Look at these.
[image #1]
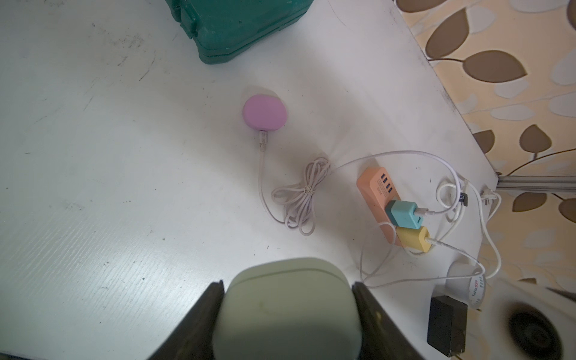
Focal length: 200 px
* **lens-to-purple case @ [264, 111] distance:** 0.269 m
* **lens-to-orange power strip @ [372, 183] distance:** 0.349 m
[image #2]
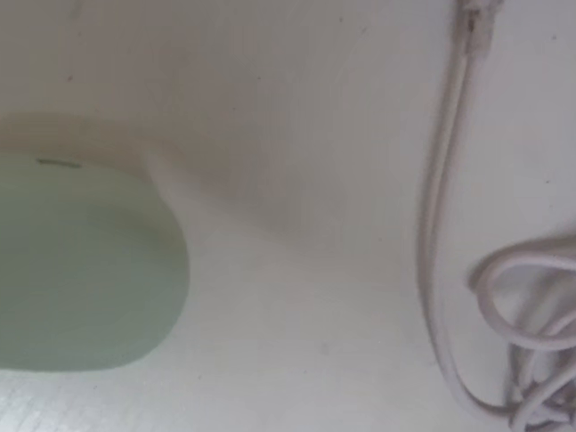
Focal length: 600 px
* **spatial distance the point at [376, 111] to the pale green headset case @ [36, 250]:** 0.095 m
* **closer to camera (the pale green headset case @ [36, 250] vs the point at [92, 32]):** the pale green headset case @ [36, 250]
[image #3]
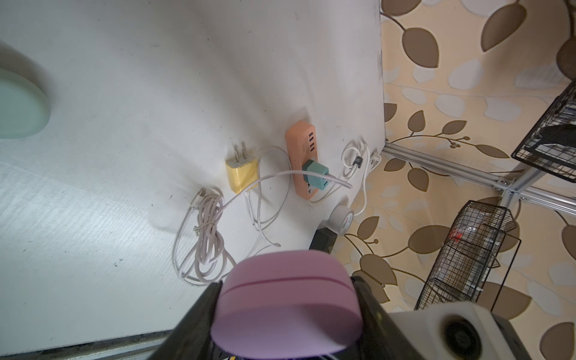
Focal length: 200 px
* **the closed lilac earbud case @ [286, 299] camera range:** 0.071 m
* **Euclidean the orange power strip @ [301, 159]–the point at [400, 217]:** 0.590 m
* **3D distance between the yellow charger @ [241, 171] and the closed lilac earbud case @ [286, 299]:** 0.222 m
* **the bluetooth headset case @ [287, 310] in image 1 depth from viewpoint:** 0.070 m
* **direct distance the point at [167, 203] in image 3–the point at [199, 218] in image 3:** 0.047 m
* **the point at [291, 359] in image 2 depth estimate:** 0.164 m
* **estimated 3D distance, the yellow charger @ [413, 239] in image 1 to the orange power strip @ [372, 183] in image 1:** 0.115 m
